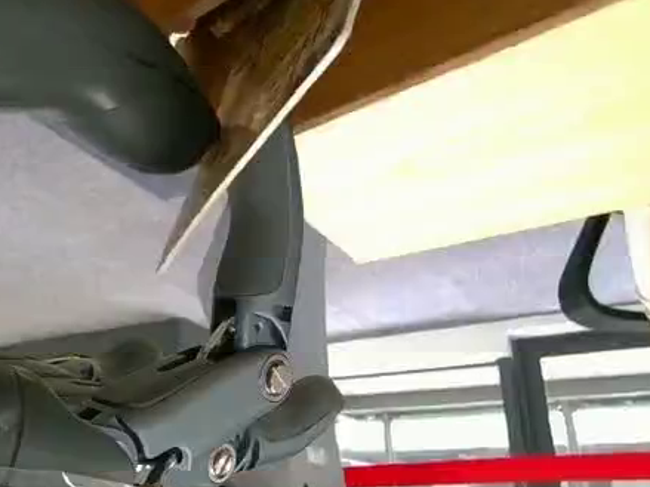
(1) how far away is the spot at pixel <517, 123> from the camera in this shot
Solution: approximately 40.7 centimeters
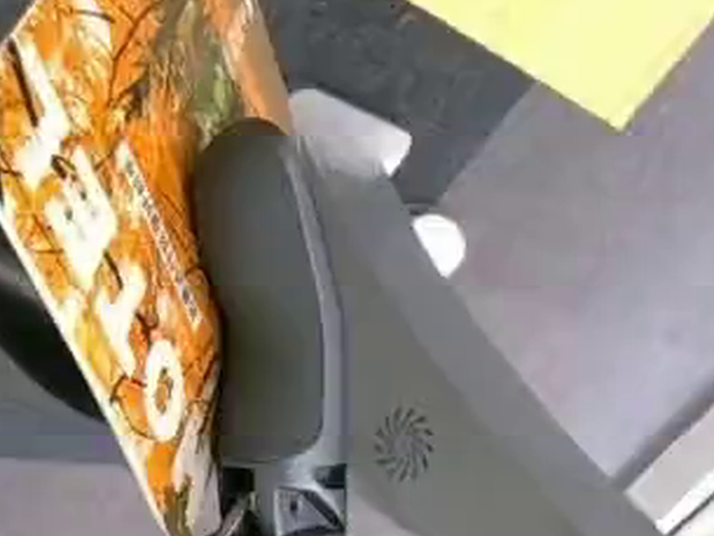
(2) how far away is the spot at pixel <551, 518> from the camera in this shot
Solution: approximately 113.7 centimeters
